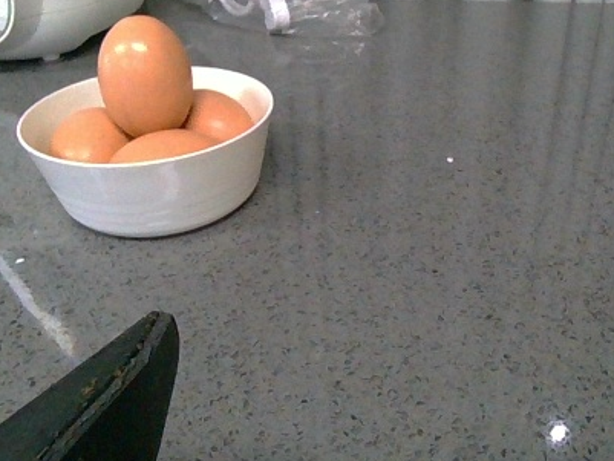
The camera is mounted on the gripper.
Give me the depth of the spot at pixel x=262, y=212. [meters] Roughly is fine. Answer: 0.31 m
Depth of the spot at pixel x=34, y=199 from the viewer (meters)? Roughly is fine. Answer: 0.33 m
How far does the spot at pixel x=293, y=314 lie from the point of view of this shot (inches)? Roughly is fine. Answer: 10 in
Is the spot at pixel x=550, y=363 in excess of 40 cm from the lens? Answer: No
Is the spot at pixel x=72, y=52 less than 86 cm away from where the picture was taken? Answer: Yes
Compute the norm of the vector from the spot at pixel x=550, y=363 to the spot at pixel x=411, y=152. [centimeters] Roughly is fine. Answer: 17 cm
